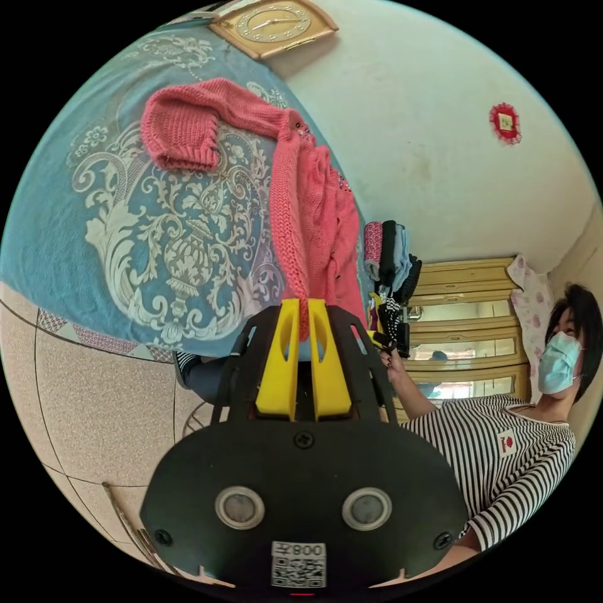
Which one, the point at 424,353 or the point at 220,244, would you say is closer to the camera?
the point at 220,244

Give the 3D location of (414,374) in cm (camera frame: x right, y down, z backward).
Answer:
(98.2, 59.9, -134.1)

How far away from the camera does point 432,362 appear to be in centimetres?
129.6

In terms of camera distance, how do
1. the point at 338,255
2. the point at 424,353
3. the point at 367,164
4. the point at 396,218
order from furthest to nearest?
the point at 424,353 > the point at 396,218 > the point at 367,164 > the point at 338,255

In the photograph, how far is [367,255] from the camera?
3.075 ft

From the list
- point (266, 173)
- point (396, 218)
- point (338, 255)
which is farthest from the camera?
point (396, 218)

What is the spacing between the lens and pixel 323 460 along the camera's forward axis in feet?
0.137

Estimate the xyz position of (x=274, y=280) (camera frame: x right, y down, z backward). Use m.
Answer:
(-0.055, -0.049, -0.315)

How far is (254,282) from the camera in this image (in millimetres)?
273

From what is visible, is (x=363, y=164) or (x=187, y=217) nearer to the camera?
(x=187, y=217)

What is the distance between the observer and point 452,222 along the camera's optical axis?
944 mm

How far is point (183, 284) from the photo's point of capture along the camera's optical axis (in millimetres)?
173

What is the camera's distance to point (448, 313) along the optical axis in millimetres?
1310

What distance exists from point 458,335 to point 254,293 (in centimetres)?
172.4

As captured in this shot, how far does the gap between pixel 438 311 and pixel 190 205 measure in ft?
6.036

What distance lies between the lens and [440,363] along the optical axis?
1.261m

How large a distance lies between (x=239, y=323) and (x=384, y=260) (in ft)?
3.062

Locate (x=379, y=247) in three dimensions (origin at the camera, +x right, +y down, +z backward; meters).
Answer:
(0.431, -0.348, -0.941)

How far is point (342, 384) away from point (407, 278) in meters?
1.210

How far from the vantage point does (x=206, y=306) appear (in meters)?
0.198

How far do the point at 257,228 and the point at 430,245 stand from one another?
156.7 cm

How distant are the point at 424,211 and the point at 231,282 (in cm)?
131.2

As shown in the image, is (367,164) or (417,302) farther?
(417,302)
